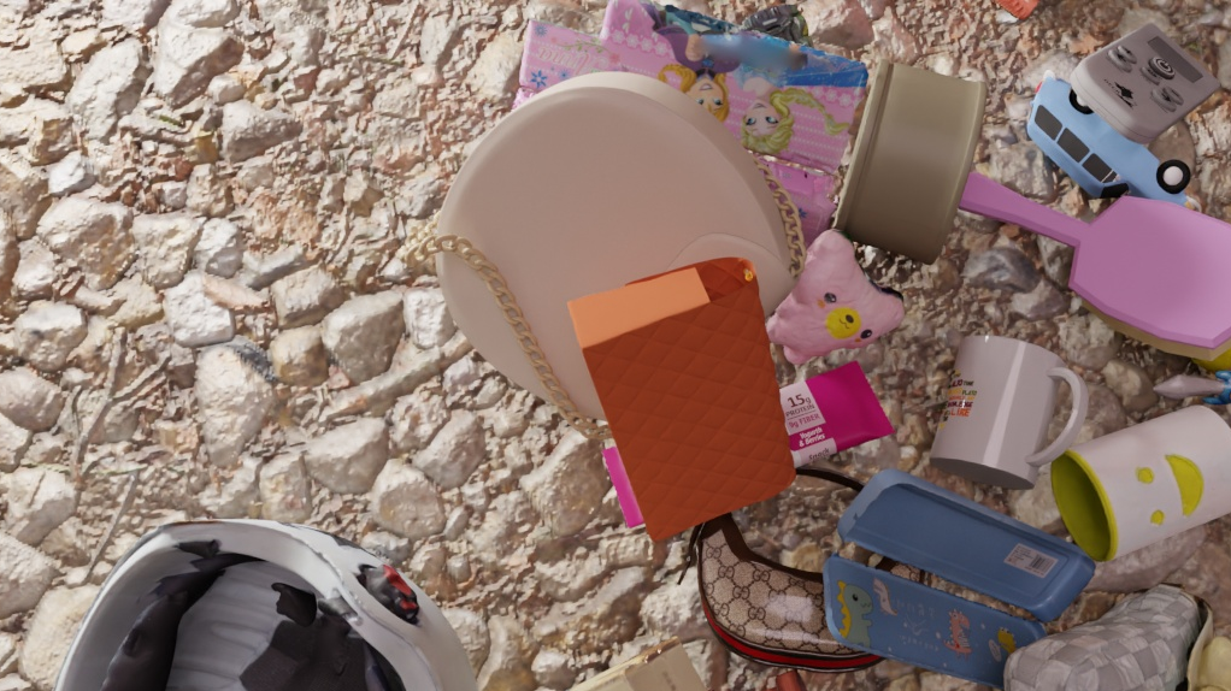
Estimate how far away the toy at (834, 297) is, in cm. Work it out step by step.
Edge pixels: (770, 340), (857, 260)
Physical size ≈ 8.4 cm
Size in the image = √((857 - 770)² + (340 - 260)²) = 118 px
Focal length ≈ 1110 px
Depth = focal length × physical size / size in the image = 1110 × 8.4 / 118 = 79.0 cm
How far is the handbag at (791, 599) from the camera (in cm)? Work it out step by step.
Edge pixels: (800, 467), (800, 669)
Physical size ≈ 14.0 cm
Size in the image = 669 - 467 = 202 px
Depth = focal length × physical size / size in the image = 1110 × 14.0 / 202 = 76.9 cm
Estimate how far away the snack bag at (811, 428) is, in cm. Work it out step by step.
Edge pixels: (613, 489), (877, 398)
Physical size ≈ 19.6 cm
Size in the image = √((877 - 613)² + (489 - 398)²) = 279 px
Depth = focal length × physical size / size in the image = 1110 × 19.6 / 279 = 78.0 cm
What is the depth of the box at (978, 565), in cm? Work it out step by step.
Edge pixels: (841, 516), (1063, 612)
Physical size ≈ 16.0 cm
Size in the image = √((1063 - 841)² + (612 - 516)²) = 242 px
Depth = focal length × physical size / size in the image = 1110 × 16.0 / 242 = 73.4 cm
